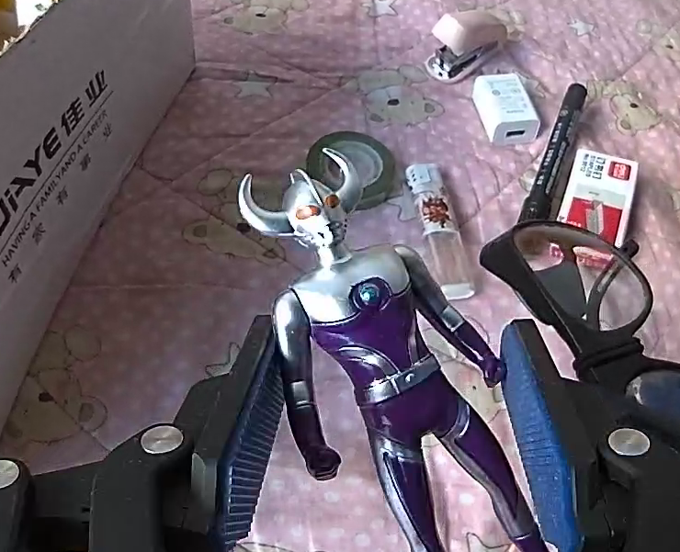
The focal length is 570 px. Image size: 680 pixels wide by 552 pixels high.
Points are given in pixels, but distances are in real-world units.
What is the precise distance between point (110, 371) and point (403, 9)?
0.319 metres

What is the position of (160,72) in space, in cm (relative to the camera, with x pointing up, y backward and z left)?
(10.9, -28.7, 10.1)

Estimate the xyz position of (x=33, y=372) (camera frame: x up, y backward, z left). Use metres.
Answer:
(-0.049, -0.231, 0.140)

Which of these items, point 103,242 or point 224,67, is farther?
point 224,67

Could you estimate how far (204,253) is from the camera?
0.272 meters

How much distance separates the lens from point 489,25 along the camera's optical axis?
0.335m

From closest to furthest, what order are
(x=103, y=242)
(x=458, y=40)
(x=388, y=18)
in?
(x=103, y=242)
(x=458, y=40)
(x=388, y=18)

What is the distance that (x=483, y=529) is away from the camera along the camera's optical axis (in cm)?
21.0

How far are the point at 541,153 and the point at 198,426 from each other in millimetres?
294

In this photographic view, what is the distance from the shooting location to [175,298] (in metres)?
0.258

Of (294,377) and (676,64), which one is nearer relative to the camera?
(294,377)

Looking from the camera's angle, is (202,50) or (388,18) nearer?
(202,50)

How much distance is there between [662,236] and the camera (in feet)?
0.931

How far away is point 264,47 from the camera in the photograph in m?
0.358

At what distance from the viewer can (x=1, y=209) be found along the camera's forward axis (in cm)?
18.5

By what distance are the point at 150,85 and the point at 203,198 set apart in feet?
0.223

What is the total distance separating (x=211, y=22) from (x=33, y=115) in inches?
8.70

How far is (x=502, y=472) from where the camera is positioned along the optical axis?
119 mm

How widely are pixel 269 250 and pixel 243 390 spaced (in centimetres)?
18.3

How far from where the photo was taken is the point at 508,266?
185mm

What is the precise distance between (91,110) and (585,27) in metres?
0.390

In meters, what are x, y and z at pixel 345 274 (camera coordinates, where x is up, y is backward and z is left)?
(0.000, -0.112, -0.001)

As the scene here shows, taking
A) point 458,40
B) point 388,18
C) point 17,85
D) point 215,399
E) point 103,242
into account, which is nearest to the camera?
point 215,399
